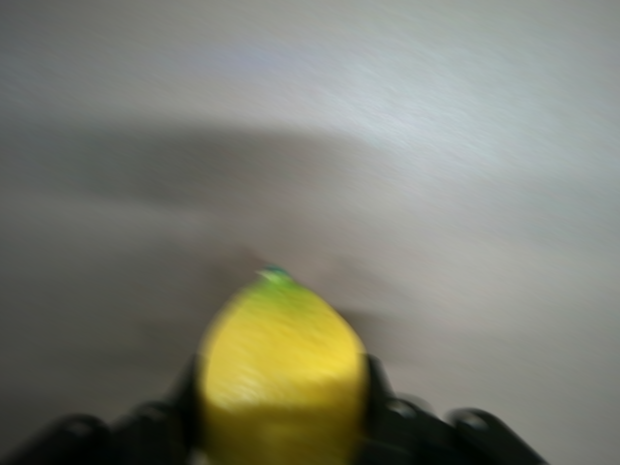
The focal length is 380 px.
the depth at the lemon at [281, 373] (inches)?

4.5

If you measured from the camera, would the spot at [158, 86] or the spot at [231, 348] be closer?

spot at [231, 348]

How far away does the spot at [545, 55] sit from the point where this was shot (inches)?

5.8

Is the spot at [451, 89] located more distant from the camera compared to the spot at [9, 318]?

nope

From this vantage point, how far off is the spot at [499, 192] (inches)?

6.3

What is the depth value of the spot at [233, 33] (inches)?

5.7

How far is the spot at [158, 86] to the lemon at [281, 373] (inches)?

4.8

